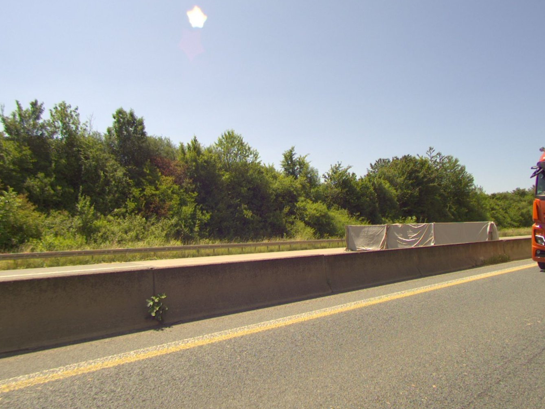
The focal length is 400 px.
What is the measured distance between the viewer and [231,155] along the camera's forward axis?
42605 mm

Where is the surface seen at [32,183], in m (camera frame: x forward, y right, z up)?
(27.02, -16.59, 1.39)

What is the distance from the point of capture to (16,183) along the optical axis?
27.0 metres

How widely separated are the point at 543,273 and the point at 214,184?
95.7 ft

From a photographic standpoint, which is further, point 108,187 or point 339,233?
point 339,233

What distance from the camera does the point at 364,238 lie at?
3156 centimetres

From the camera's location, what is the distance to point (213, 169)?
3622cm

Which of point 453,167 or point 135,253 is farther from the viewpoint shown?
point 453,167

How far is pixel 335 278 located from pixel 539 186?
8282 millimetres

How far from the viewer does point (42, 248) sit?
2268 cm

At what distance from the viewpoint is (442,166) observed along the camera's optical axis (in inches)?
2912

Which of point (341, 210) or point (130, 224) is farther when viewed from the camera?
point (341, 210)

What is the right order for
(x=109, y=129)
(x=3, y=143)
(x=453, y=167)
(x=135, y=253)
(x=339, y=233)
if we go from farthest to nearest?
(x=453, y=167) → (x=339, y=233) → (x=109, y=129) → (x=3, y=143) → (x=135, y=253)

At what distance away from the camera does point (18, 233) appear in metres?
24.1

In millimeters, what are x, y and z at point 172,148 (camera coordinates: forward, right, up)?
(38607, -9671, 5227)

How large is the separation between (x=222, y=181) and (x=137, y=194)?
8.29 meters

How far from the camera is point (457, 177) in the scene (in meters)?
71.7

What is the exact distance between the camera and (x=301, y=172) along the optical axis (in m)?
47.0

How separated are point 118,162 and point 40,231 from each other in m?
11.1

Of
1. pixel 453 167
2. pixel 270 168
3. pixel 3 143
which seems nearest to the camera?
pixel 3 143

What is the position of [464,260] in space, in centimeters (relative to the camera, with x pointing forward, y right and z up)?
(1339, 619, -175)

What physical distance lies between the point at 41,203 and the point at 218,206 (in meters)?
13.7

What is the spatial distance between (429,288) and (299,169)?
39907 mm
